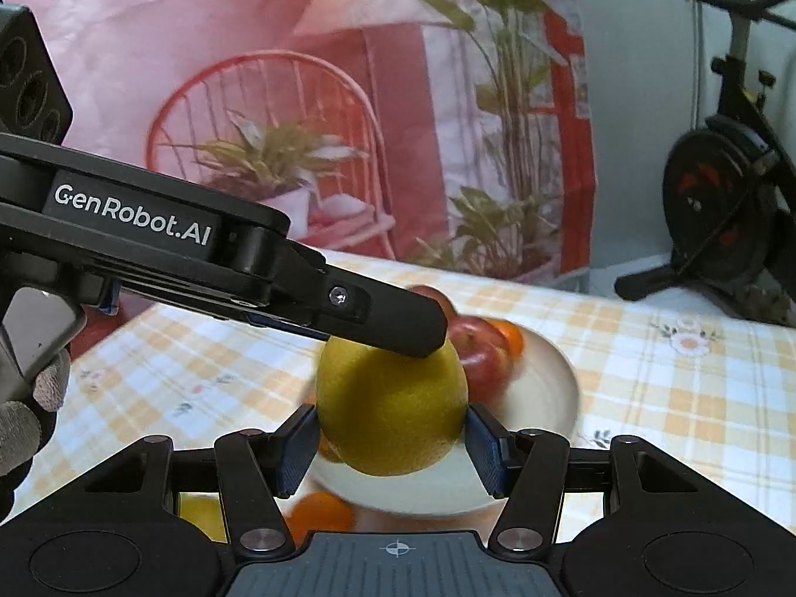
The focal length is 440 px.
Which side of the image would the beige plate at (544, 395) move toward on its way to the yellow fruit at (390, 413), the left or the right? Left
quick depth q: does the yellow fruit at (390, 413) need to go farther from the cam or closer to the cam to get to the beige plate at (544, 395)? Farther
hey, quick one: if someone slid the red apple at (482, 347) over to the yellow fruit at (390, 413), would it be getting closer to the camera or farther from it? Closer
Is the yellow fruit at (390, 413) less than 2 centimeters wide from edge to edge? Yes or no? No
